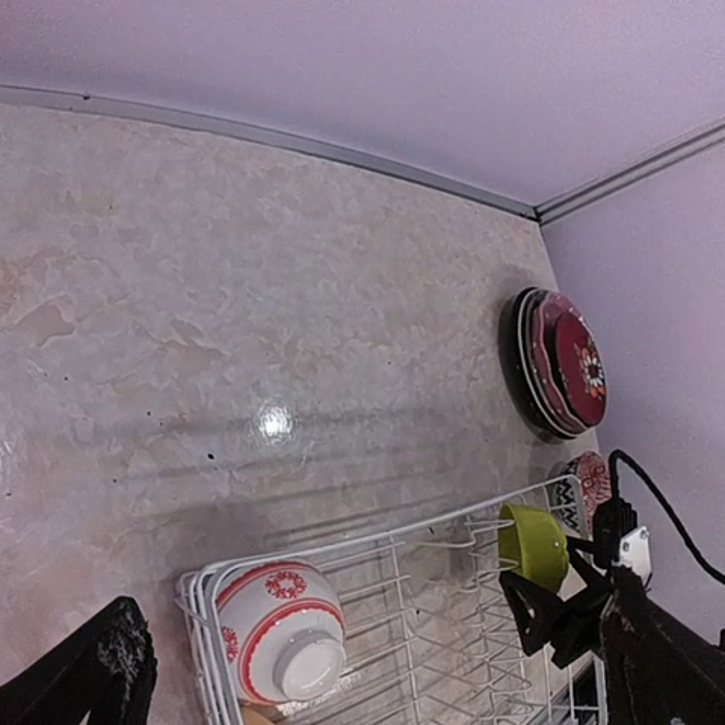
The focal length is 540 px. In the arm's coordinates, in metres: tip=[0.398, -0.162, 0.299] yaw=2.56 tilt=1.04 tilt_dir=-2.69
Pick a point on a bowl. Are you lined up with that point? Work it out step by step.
Bowl: at (280, 612)
Where the gripper would land if it went straight down: (84, 571)
Gap right in the picture ≈ 0.103 m
Gap up in the picture ≈ -0.016 m
Picture right, in the arm's axes = (cos(yaw), sin(yaw)) = (cos(2.56), sin(2.56)) = (-0.836, 0.549)
Picture up, in the arm's axes = (-sin(yaw), cos(yaw)) = (-0.549, -0.836)
Move = gap right × picture right + gap up × picture up = 0.103 × (-0.836, 0.549) + (-0.016) × (-0.549, -0.836) = (-0.077, 0.070) m
New position = tip + move = (0.398, -0.162) + (-0.077, 0.070) = (0.321, -0.092) m
Distance to move = √((-0.077)² + 0.070²) = 0.104 m
Lined up (within 0.02 m)? 0.104 ≥ 0.02, so no
